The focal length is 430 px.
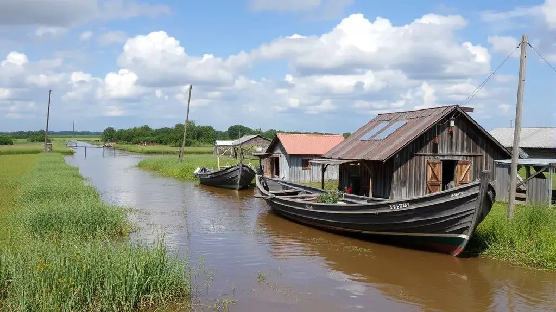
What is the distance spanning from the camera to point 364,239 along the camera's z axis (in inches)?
566

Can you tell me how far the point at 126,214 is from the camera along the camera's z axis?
1755 centimetres

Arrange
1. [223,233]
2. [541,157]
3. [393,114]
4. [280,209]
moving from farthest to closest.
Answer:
1. [541,157]
2. [393,114]
3. [280,209]
4. [223,233]

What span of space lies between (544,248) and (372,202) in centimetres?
471

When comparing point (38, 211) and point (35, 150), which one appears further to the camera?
point (35, 150)

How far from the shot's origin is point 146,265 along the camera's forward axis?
326 inches

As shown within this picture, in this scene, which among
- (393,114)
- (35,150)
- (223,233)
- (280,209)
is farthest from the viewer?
(35,150)

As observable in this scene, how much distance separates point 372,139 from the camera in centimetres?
1988

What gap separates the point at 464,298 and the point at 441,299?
52 cm

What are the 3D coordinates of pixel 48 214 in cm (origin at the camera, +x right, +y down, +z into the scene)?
(-655, 168, 1238)

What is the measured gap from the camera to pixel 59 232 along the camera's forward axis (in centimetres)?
1210

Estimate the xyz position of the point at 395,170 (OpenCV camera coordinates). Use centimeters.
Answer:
(483, 61, 1788)

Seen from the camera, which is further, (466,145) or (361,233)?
(466,145)

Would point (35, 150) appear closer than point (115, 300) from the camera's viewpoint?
No

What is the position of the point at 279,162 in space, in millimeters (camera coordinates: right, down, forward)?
(92, 462, 29594)

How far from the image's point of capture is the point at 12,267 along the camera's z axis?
24.2 ft

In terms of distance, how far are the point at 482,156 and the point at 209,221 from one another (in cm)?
1231

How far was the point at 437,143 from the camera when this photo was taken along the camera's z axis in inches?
726

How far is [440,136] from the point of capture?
60.6ft

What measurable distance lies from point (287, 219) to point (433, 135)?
710cm

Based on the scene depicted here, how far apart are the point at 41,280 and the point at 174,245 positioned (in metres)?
6.35

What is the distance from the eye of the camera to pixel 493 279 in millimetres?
10375

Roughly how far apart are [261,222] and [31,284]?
37.3 feet
